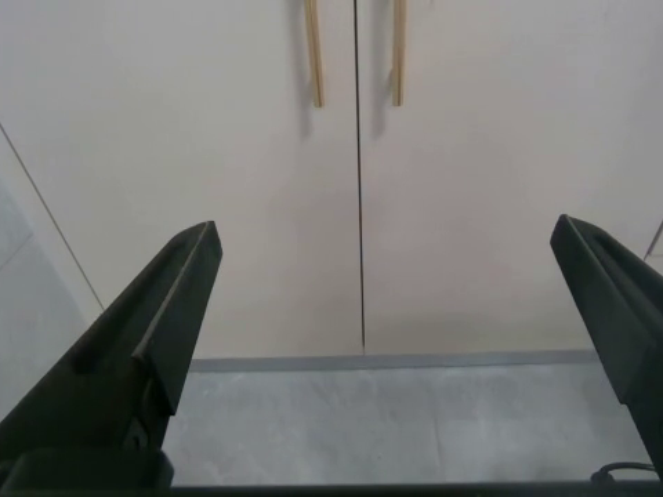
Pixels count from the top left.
### Depth to the surface at <437, 160>, please. Measure in inches. Leave out the unit.
21.2

### Figure out whether the surface at <426, 418> or the surface at <2, 297> is nearer the camera.
surface at <2, 297>

### The surface at <348, 418> vs the surface at <489, 272>: is the first one farther from the camera? (Y/N)
Y

### Checking: how far is the surface at <196, 163> from my camera right now? Measure in inches. Leave out the unit.
21.6

